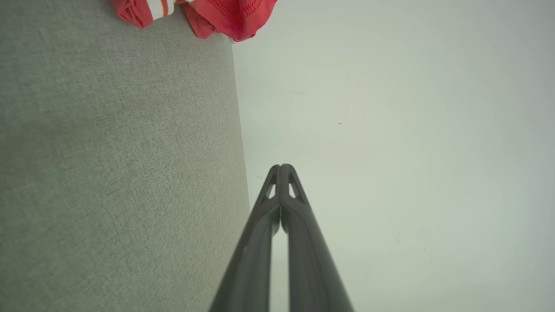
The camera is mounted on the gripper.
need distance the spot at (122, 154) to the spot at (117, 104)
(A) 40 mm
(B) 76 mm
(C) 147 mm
(A)
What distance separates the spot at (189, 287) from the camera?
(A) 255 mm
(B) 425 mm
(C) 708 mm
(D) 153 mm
(A)
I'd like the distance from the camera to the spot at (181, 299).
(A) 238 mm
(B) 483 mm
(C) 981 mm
(A)
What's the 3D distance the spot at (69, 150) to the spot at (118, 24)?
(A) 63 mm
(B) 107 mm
(B)
